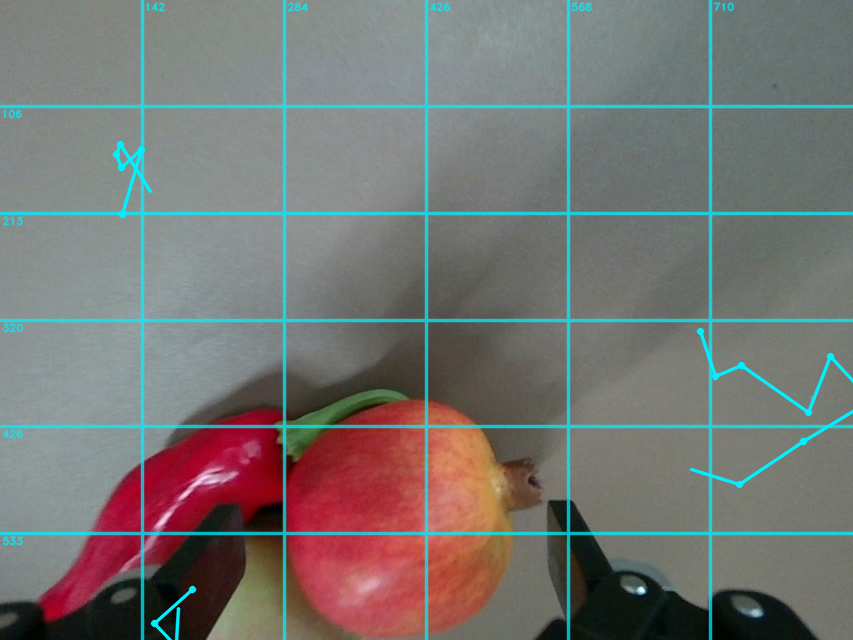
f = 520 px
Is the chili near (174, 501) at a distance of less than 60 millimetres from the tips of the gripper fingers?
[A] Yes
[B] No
B
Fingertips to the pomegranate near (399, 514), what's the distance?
15 millimetres
